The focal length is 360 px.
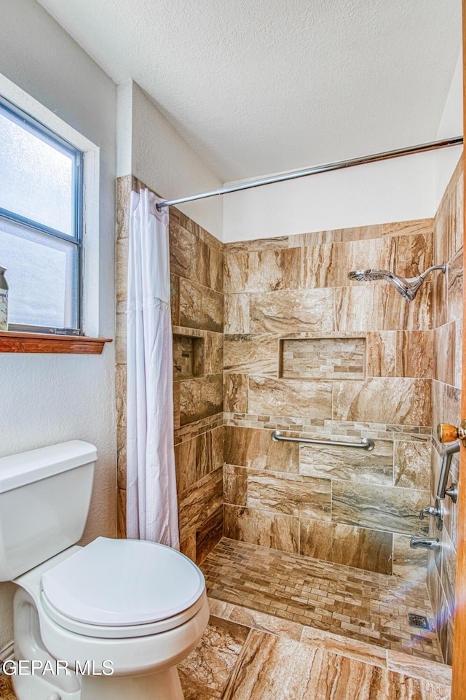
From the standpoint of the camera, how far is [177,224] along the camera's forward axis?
6.25 feet

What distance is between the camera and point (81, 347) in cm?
142

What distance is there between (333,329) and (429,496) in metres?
1.06

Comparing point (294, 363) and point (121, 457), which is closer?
point (121, 457)

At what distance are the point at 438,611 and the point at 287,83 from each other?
246 cm

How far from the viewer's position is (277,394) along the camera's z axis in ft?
7.52

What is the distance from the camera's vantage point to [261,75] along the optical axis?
155 centimetres

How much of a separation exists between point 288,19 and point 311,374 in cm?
171

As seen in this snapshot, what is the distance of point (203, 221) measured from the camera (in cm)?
219

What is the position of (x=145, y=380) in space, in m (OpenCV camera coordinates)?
(-0.38, 0.13, 1.56)

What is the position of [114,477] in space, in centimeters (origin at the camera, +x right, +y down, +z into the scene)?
(-54, 59, 163)

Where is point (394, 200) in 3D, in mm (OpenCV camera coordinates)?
(930, -858, 2051)

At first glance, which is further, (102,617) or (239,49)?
(239,49)

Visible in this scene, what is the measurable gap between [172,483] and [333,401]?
1.08 meters

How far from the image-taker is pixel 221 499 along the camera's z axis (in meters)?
2.40

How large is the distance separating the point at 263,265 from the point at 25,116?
144cm

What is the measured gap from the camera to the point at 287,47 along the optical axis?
1.41 metres

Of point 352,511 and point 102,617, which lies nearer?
point 102,617

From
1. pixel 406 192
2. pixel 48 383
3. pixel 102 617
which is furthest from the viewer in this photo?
pixel 406 192

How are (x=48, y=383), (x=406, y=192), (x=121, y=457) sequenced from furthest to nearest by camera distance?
(x=406, y=192) > (x=121, y=457) > (x=48, y=383)

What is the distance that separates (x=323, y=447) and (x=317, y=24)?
2.00 metres

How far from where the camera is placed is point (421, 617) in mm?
1700

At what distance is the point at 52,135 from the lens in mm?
1450
